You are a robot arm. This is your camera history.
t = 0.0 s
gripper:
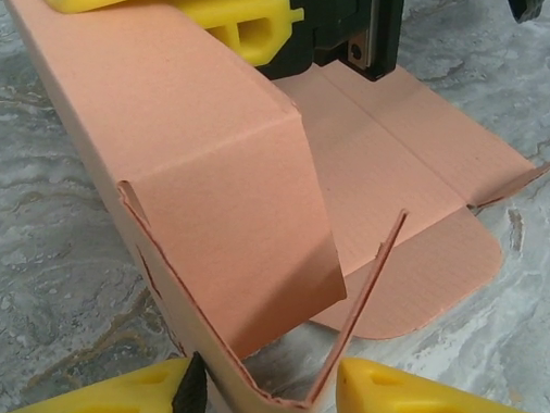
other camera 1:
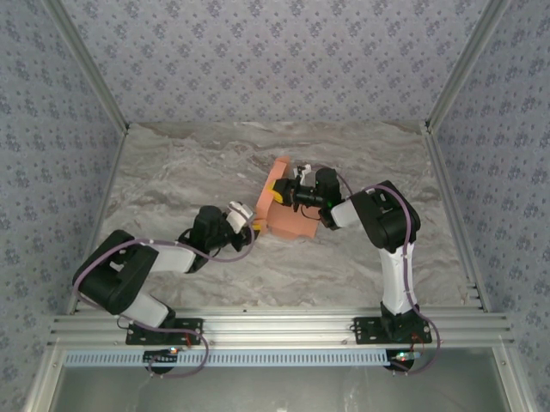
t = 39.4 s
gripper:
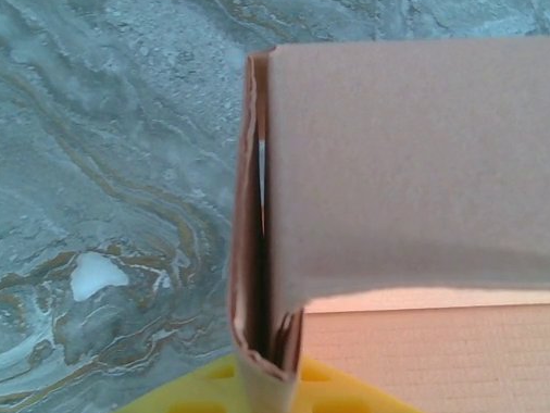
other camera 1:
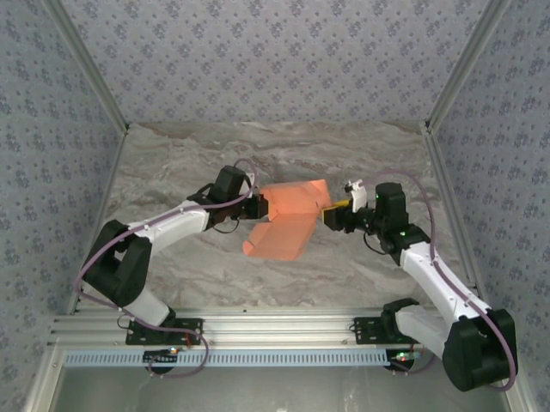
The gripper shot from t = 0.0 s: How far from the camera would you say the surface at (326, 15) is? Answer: I'd say 0.13 metres.
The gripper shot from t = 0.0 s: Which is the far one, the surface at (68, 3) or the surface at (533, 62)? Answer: The surface at (533, 62) is more distant.
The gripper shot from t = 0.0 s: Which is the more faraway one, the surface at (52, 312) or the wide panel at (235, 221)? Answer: The surface at (52, 312) sits farther back.
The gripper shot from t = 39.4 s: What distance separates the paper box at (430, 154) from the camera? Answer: Around 0.06 metres.
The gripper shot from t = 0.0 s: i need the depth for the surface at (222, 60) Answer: 0.10 metres from the camera.
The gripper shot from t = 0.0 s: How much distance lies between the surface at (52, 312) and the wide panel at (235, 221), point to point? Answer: They're about 0.12 metres apart.
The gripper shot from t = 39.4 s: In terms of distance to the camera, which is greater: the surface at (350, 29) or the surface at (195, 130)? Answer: I think the surface at (350, 29).
